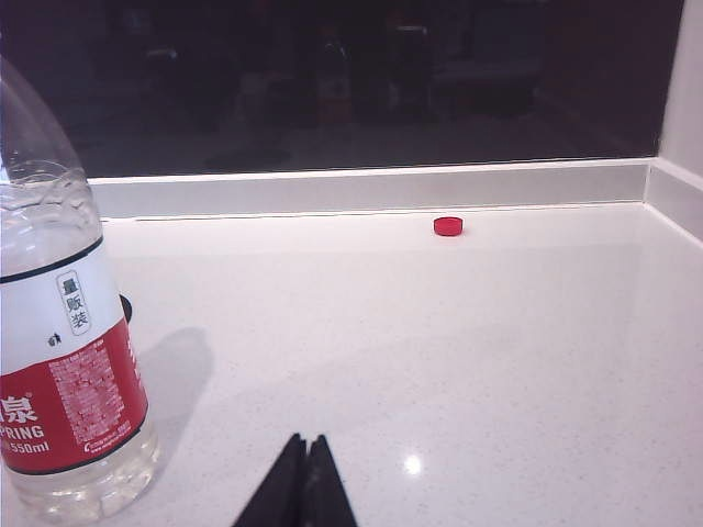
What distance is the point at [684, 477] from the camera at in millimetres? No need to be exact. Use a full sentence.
Measured from the camera, the point at [684, 477] is 240 millimetres away.
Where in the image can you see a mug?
This image doesn't seem to have a mug in it.
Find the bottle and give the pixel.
[66, 331]
